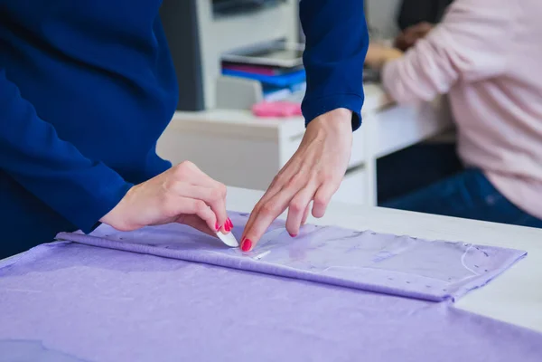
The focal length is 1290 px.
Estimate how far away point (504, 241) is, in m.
2.49
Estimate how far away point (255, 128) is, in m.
3.77
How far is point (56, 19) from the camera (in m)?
2.55
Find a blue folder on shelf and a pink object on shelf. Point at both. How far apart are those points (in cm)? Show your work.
Blue folder on shelf: at (271, 78), depth ≈ 401.6 cm
Pink object on shelf: at (276, 109), depth ≈ 382.0 cm
Gap in the image plane ≈ 10.7 cm
Depth gap = 401.6 - 382.0 = 19.6 cm
Straight-line distance = sqrt(gap in the image plane^2 + depth gap^2) = sqrt(10.7^2 + 19.6^2) = 22.3 cm
